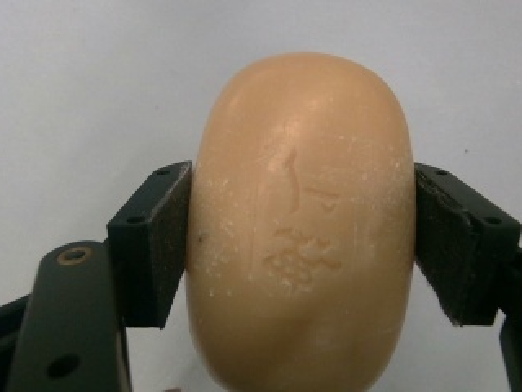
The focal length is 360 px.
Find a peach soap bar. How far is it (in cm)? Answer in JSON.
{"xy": [300, 237], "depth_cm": 7.5}
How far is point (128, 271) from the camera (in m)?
0.072
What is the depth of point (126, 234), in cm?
6.9
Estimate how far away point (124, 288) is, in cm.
7.3
